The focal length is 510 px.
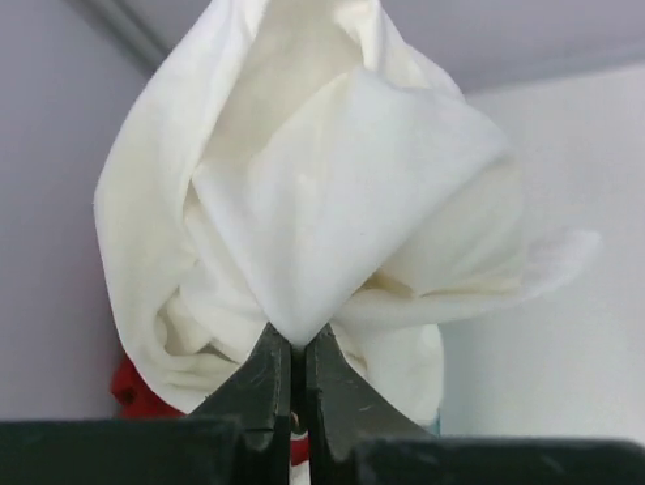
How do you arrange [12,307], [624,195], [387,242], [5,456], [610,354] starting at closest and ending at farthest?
[5,456]
[387,242]
[12,307]
[610,354]
[624,195]

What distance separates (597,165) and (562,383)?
0.209m

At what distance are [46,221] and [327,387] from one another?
1.135ft

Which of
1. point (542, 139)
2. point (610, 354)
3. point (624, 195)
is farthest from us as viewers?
point (542, 139)

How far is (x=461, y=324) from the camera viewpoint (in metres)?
0.491

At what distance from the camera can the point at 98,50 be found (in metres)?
0.442

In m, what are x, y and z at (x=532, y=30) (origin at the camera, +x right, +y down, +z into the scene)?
(0.199, -0.201, 0.502)

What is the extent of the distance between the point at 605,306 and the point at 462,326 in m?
0.123

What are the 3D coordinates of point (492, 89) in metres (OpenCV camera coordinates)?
(0.181, -0.162, 0.558)

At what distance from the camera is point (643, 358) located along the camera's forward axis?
435mm

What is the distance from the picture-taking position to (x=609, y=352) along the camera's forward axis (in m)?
0.444

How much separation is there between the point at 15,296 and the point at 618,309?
48.4 cm

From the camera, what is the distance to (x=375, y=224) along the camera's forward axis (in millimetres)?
138

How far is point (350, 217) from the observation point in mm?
139

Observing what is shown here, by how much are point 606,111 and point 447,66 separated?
0.161 m

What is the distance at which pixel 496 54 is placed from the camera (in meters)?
0.530

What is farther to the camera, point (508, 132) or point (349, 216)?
point (508, 132)

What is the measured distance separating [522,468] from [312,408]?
0.056 metres

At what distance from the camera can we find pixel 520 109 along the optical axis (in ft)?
1.771

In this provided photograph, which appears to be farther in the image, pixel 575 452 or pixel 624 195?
pixel 624 195

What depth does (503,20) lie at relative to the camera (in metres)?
0.489

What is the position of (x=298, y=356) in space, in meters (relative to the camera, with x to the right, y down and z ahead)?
(-0.005, 0.025, 0.112)

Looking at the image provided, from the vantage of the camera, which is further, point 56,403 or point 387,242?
point 56,403
